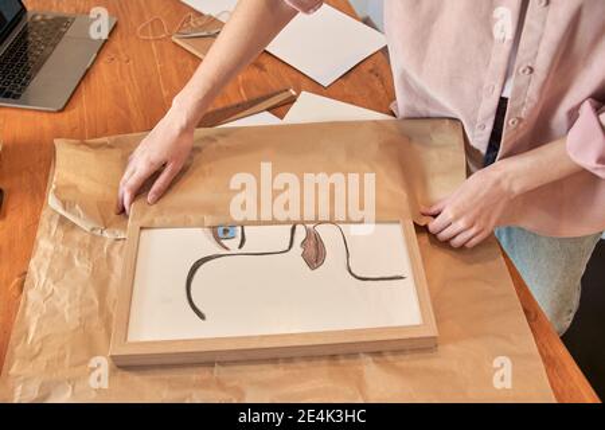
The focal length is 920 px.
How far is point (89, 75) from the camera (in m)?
1.686
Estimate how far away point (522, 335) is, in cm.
123.1
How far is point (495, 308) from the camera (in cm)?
125.6
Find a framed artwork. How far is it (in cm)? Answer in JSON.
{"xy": [269, 292], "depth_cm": 125.1}
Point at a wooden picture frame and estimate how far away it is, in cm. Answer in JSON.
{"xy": [268, 341], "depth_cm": 119.6}
